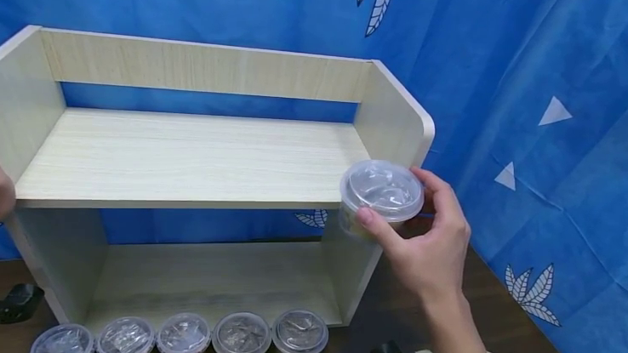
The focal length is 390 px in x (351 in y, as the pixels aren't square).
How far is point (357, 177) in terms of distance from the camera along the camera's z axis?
371mm

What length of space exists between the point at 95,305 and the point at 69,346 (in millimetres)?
96

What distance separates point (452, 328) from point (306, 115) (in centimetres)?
40.9

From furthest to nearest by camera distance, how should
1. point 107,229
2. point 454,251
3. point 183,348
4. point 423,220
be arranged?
point 107,229
point 183,348
point 423,220
point 454,251

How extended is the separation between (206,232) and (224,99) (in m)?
0.285

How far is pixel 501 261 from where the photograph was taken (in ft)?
2.540

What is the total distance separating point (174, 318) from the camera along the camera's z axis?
20.12 inches

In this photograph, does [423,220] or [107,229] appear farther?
[107,229]

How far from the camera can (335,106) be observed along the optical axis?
0.610 m

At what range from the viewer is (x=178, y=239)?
701 millimetres

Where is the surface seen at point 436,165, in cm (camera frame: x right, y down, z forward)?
(23.2, -2.2, 75.0)

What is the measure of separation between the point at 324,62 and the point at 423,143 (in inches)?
7.85

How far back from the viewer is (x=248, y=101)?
583 millimetres

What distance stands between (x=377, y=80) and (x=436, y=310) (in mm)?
319

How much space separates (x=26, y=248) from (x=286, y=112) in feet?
1.277

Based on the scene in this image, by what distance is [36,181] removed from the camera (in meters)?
0.374

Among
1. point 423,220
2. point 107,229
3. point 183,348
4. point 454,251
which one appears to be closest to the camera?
point 454,251

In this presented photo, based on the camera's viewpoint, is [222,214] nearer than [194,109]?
No

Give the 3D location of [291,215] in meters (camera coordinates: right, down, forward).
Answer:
(-0.042, 0.084, 0.747)

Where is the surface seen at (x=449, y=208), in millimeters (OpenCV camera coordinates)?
(121, 31, 346)

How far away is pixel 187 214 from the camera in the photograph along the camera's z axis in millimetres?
686

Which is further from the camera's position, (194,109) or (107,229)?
(107,229)

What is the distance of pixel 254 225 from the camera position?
2.391 ft
